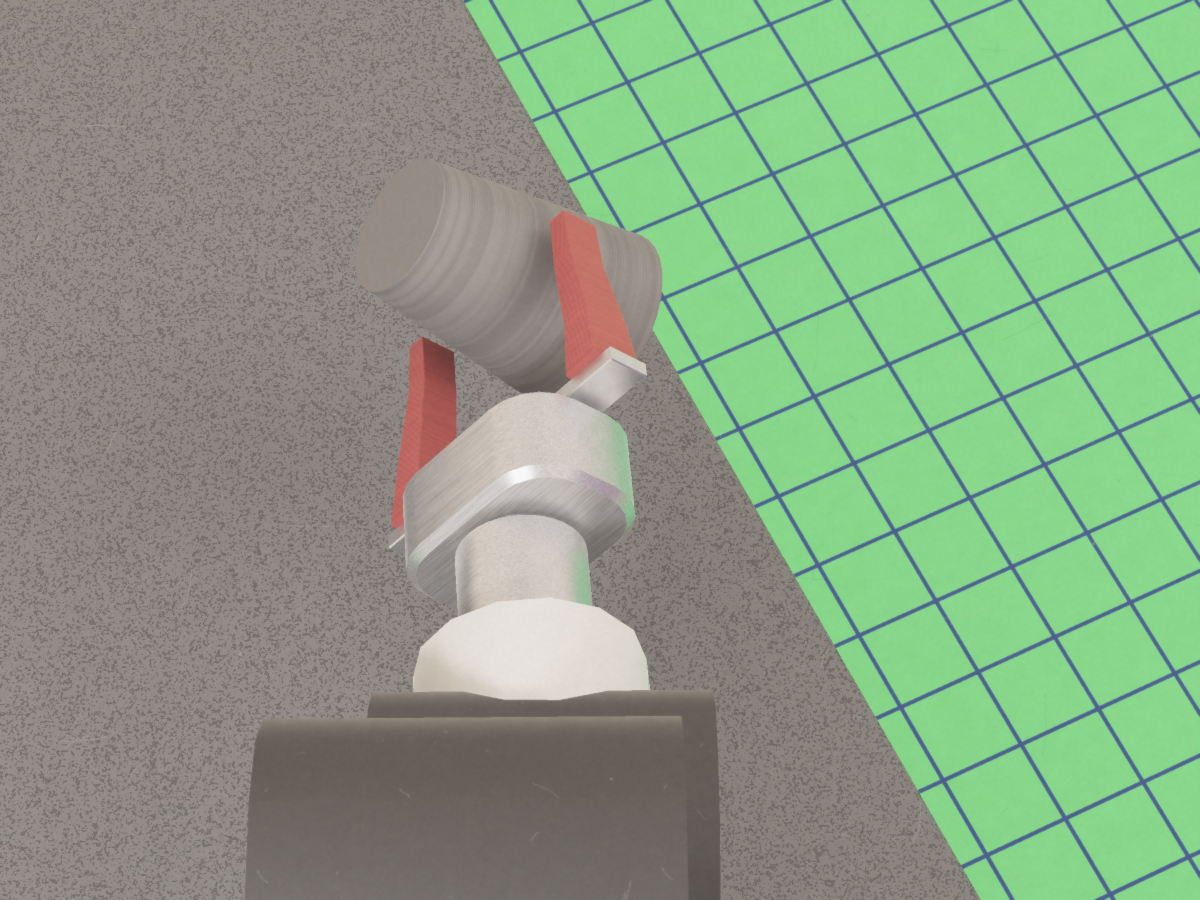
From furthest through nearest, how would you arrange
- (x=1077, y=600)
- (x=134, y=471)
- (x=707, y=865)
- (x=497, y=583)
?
(x=1077, y=600) > (x=134, y=471) > (x=497, y=583) > (x=707, y=865)

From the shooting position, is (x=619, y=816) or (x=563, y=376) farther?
(x=563, y=376)

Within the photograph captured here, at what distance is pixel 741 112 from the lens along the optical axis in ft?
7.297

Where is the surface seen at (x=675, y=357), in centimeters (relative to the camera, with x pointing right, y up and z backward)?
(4.5, 5.6, -214.0)

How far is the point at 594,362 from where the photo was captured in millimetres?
1175

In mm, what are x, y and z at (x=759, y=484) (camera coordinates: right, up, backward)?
(94, -20, -2098)

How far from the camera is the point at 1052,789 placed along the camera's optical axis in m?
2.006

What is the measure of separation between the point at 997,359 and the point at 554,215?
3.038 feet

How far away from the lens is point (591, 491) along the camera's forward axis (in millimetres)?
1161

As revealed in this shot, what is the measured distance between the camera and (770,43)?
2249mm

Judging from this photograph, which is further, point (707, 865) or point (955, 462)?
point (955, 462)

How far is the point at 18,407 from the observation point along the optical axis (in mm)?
1377

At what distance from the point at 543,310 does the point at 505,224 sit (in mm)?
33

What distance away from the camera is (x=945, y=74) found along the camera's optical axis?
7.342 feet

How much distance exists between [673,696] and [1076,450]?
1046mm

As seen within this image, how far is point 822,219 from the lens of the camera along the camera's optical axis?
2186 millimetres

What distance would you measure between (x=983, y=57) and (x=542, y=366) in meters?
1.050

